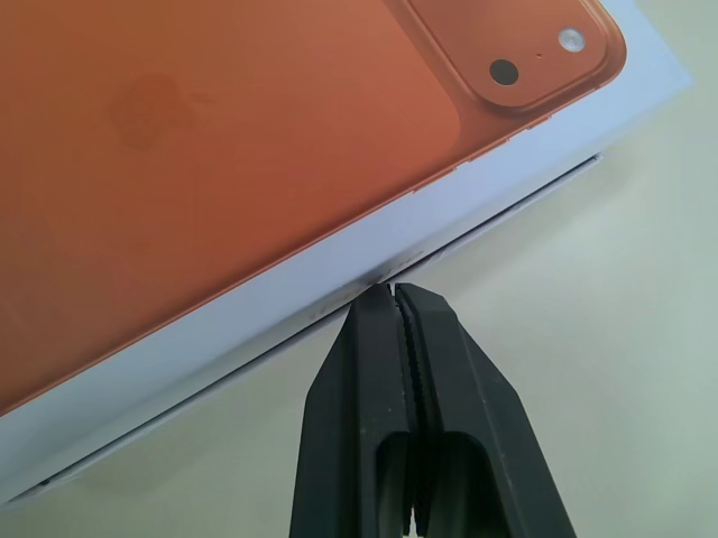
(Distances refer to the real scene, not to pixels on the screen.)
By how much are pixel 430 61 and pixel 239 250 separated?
6.1cm

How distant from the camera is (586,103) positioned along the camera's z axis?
3.84 inches

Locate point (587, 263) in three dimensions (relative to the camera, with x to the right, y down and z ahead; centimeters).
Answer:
(7.4, -0.2, 13.9)

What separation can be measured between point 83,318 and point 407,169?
0.072 meters

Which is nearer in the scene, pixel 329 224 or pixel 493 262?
pixel 329 224

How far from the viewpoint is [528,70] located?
0.329 ft

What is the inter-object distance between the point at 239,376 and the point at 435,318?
0.047 meters

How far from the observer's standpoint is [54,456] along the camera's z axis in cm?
7.8

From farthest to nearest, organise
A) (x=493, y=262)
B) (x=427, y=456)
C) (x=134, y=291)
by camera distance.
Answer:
(x=493, y=262), (x=134, y=291), (x=427, y=456)

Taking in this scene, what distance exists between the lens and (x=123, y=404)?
0.078 meters

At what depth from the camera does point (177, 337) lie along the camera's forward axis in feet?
0.258

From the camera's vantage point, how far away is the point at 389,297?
82 mm

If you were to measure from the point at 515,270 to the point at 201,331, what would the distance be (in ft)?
0.312

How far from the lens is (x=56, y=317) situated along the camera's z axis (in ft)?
0.275

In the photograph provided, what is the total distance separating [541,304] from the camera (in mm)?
134

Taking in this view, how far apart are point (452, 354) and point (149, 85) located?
0.268ft

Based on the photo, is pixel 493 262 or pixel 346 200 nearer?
pixel 346 200

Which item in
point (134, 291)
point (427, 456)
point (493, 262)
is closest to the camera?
point (427, 456)

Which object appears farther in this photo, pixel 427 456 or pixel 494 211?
pixel 494 211

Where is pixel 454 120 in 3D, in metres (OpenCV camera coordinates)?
(0.024, -0.035, 0.103)

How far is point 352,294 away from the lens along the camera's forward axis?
92 millimetres

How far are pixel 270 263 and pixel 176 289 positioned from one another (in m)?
0.019

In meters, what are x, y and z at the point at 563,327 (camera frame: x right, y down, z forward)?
(0.064, 0.018, 0.134)
